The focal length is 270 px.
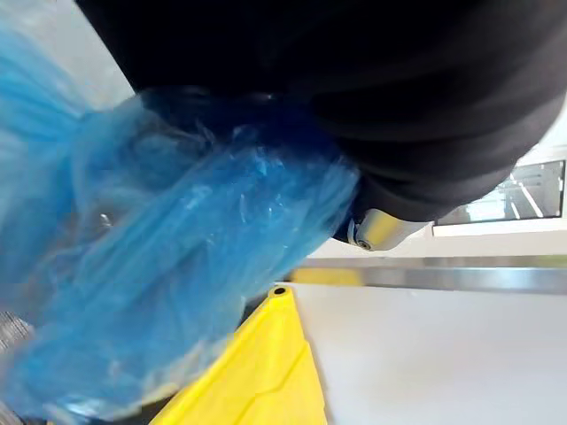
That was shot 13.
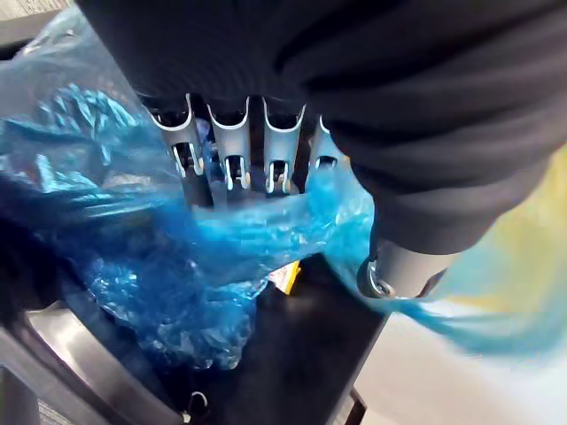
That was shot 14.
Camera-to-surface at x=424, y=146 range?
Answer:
About 6.2cm
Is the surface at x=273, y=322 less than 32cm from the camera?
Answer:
No
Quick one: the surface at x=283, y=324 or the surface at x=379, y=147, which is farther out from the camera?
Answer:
The surface at x=283, y=324
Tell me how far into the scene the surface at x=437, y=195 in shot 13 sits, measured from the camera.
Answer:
About 7.3cm
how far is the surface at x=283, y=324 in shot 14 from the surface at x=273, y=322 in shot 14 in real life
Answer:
About 1.9cm
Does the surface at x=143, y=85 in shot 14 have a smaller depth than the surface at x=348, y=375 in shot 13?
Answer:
Yes
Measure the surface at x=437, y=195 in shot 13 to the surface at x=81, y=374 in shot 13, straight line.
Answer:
About 11.7cm
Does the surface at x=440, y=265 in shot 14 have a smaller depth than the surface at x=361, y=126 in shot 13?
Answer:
No
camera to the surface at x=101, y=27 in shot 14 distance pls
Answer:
About 6.5cm
